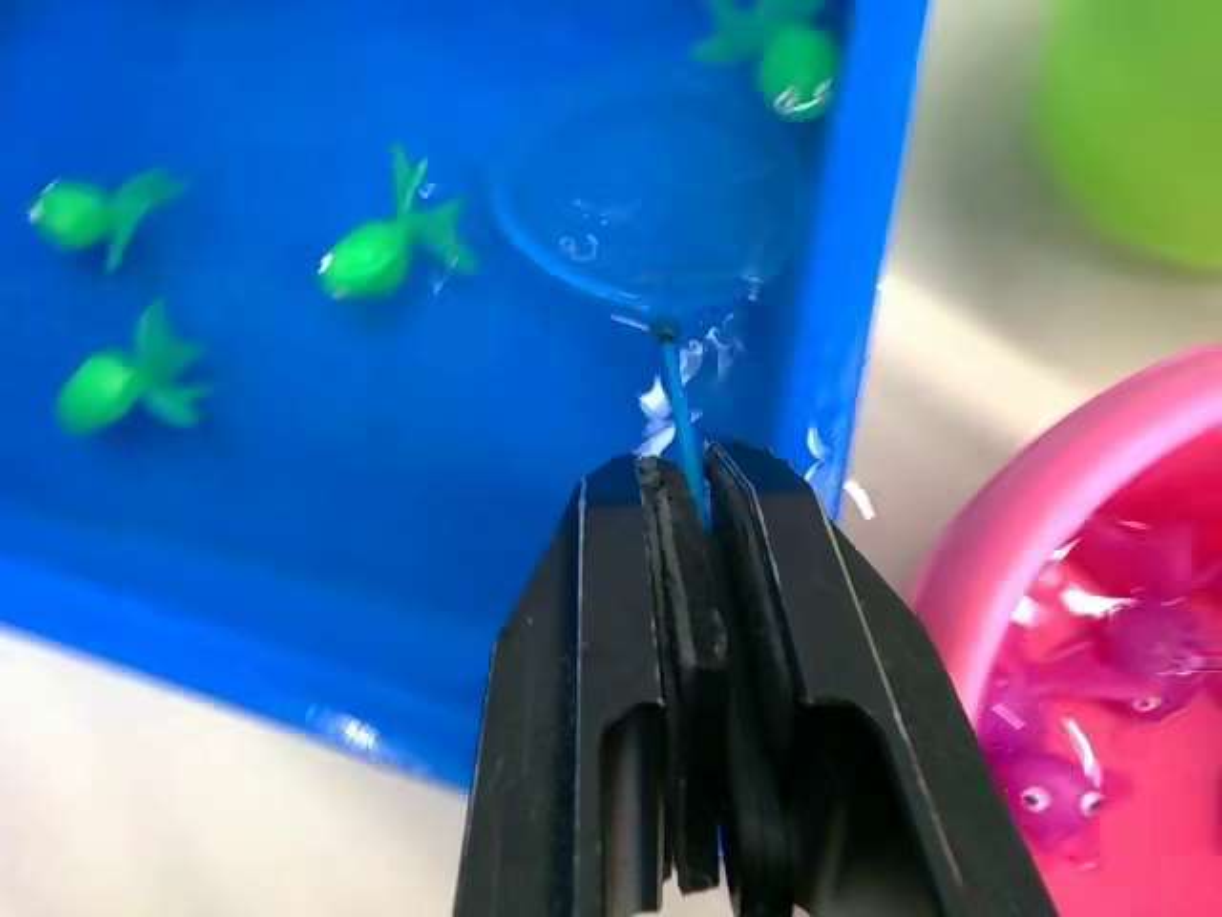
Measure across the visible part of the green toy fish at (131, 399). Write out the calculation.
True size ~ 3.1 cm
Edges: (91, 433), (195, 346)
Size in the image = sqrt((195 - 91)**2 + (433 - 346)**2) = 136 px
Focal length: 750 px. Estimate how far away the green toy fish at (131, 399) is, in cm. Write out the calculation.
Distance from the camera = focal length * true size / size in the image = 750 * 3.1 / 136 = 17.1 cm
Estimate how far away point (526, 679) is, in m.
0.060
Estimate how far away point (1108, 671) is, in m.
0.147
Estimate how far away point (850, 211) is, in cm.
11.1
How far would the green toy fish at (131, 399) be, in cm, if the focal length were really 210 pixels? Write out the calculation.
Distance from the camera = focal length * true size / size in the image = 210 * 3.1 / 136 = 4.8 cm
